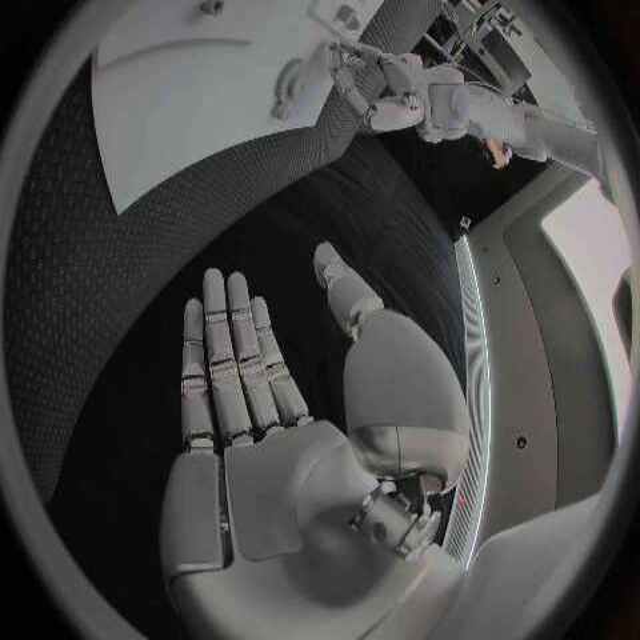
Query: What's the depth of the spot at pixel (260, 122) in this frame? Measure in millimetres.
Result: approximately 191 mm
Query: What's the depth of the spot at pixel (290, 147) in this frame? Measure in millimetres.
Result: approximately 310 mm
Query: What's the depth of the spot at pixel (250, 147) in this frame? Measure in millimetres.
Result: approximately 219 mm
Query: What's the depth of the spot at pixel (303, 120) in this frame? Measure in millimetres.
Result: approximately 267 mm
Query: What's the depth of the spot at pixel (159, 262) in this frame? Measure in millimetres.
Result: approximately 197 mm
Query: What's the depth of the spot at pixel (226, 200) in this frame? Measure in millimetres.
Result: approximately 260 mm
